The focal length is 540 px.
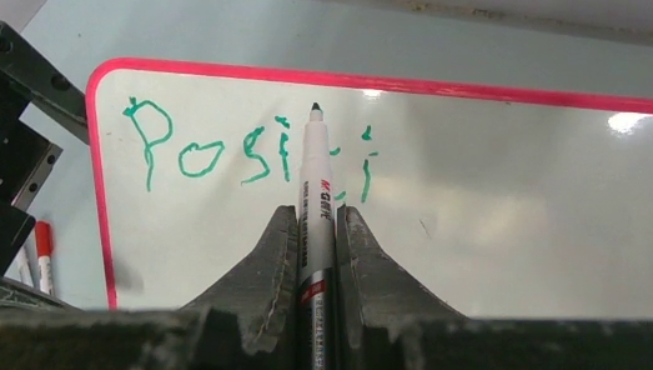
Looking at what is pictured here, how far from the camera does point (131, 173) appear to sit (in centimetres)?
30.9

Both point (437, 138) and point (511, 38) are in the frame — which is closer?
point (437, 138)

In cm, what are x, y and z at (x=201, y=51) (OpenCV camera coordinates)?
(-14.6, -15.6, 61.9)

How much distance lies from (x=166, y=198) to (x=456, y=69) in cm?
34.2

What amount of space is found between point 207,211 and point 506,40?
1.259 ft

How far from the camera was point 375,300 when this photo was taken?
0.083 m

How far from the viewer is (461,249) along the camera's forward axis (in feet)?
0.853

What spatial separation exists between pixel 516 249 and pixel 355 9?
0.428m

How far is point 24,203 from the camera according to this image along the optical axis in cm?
32.5

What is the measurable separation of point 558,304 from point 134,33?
0.586 m

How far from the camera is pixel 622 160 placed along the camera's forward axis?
22.4cm

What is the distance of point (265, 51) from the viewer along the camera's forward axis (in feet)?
1.967

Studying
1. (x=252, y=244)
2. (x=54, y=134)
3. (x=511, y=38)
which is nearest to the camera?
(x=252, y=244)

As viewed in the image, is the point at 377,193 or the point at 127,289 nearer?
the point at 377,193

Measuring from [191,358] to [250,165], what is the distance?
0.252 m

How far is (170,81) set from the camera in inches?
11.11

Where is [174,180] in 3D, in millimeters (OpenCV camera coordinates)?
(-86, -3, 302)

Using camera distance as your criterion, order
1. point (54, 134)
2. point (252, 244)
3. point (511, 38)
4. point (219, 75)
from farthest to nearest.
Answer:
point (54, 134)
point (511, 38)
point (252, 244)
point (219, 75)

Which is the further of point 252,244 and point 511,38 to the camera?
point 511,38

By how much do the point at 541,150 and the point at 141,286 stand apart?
0.244 m

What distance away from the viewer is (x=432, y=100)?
24.2cm

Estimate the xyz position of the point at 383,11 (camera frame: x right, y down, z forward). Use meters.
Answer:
(0.065, -0.196, 0.598)

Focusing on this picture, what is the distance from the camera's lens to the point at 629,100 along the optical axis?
8.41 inches
